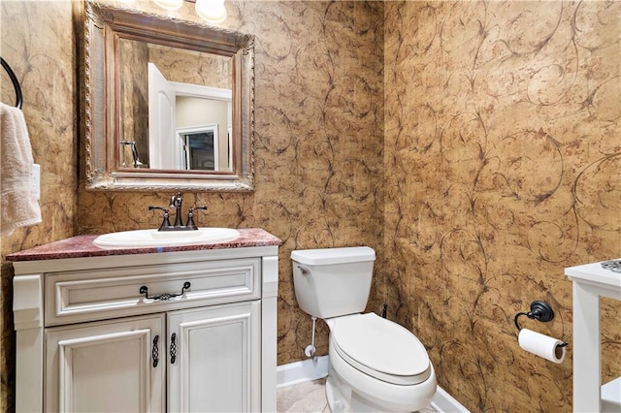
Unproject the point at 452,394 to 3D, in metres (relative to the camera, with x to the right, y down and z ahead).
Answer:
(0.69, 0.92, 1.39)

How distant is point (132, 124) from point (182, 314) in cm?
96

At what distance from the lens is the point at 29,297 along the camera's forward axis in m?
0.86

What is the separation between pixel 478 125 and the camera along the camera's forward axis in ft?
4.10

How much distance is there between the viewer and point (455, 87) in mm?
1361

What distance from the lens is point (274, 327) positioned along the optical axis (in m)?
1.17

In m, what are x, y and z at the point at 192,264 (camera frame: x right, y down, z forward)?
(-0.43, 0.21, 1.04)

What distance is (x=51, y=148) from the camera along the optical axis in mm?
1083

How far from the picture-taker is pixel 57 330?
2.97 feet

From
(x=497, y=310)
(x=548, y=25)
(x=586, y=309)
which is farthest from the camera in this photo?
(x=497, y=310)

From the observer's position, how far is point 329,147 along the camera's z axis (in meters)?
1.73

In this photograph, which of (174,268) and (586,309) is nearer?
(586,309)

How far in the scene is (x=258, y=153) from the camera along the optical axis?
5.17 ft

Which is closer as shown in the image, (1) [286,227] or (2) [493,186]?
(2) [493,186]

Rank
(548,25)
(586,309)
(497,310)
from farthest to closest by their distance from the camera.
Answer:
(497,310), (548,25), (586,309)

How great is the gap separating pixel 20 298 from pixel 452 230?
5.44 feet

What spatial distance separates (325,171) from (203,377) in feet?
3.89

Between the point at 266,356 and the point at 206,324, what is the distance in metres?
0.28

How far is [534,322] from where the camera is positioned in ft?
3.47

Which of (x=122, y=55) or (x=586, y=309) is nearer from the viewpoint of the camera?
(x=586, y=309)

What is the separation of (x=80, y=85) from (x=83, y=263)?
881 millimetres

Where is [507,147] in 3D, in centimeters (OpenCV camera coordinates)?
(78, -23, 113)

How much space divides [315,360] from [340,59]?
1837 millimetres
